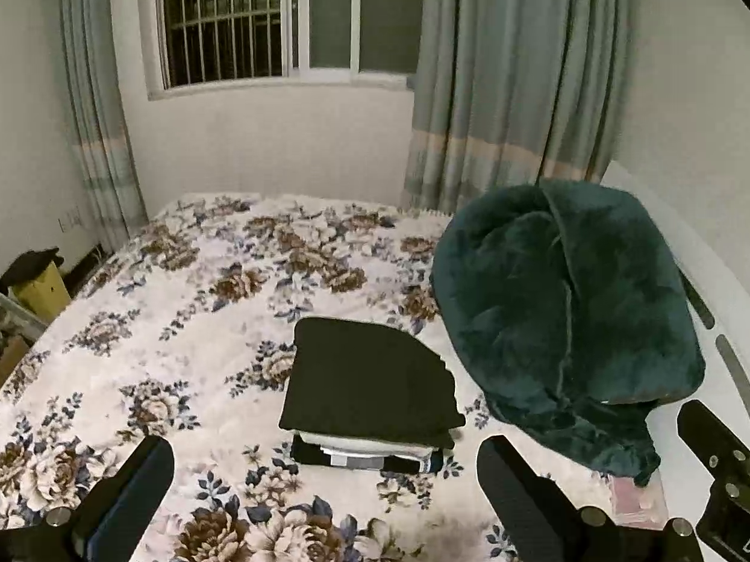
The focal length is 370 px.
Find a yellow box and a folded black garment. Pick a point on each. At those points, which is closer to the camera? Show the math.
Yellow box: at (43, 288), depth ≈ 141.4 cm
Folded black garment: at (368, 380), depth ≈ 66.6 cm
Depths: 66.6 < 141.4
Answer: folded black garment
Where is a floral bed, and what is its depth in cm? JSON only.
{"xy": [211, 377], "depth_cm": 84.3}
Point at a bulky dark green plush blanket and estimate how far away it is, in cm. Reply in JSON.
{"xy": [568, 311], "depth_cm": 76.7}
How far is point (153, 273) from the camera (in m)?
1.149
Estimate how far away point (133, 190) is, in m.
1.818
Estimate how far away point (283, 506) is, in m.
0.638
